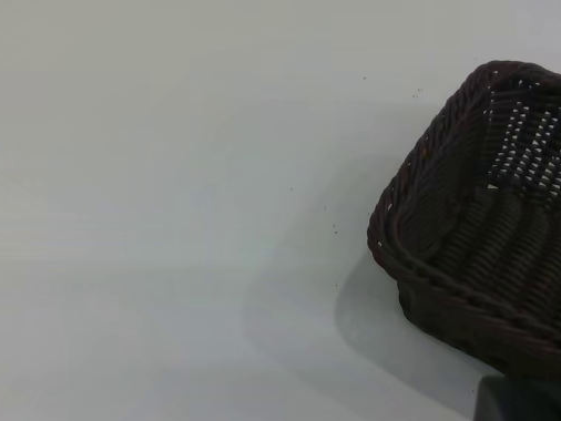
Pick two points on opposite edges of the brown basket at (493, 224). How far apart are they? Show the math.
Physical size: about 21.1 cm
Edges: (491, 63), (491, 365)
Size in pixels = 365 - 63 = 302 px
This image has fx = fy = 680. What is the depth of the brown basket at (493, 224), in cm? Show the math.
Depth = focal length * physical size / size in pixels = 680 * 21.1 / 302 = 47.5 cm
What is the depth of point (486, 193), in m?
0.516
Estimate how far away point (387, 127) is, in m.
0.567
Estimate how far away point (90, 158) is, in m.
0.541
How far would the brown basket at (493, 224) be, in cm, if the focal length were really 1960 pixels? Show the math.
Depth = focal length * physical size / size in pixels = 1960 * 21.1 / 302 = 136.9 cm
